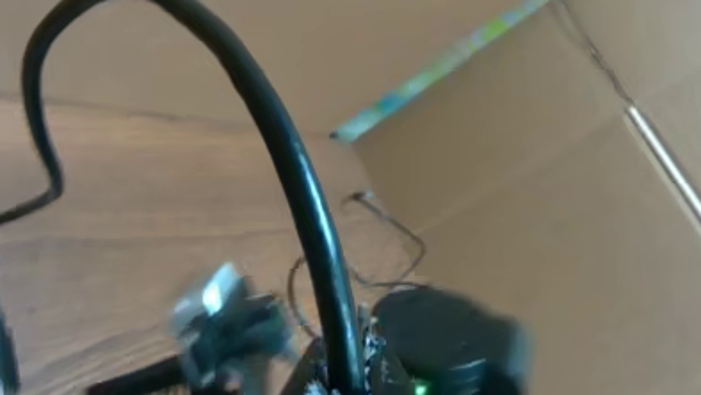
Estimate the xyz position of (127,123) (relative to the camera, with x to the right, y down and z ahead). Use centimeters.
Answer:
(-25.9, -8.6, 67.0)

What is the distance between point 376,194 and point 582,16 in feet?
1.507

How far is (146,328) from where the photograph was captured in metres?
0.550

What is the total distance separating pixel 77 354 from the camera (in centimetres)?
48.7

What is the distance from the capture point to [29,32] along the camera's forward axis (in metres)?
0.507

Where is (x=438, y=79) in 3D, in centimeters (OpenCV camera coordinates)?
(15.4, -20.8, 100.0)

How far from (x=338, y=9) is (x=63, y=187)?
36.4 centimetres

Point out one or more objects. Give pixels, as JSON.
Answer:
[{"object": "cables", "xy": [296, 180]}]

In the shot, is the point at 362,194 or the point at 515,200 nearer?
the point at 515,200

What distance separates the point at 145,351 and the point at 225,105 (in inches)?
14.21

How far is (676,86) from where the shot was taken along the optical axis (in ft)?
2.662

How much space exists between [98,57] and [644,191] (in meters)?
0.746

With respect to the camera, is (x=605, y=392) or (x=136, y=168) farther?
(x=605, y=392)

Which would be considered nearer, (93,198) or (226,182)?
(93,198)

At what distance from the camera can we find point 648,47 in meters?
0.828

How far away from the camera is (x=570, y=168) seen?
2.926 feet

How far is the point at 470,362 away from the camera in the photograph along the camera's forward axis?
0.235 meters

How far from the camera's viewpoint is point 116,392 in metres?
0.333
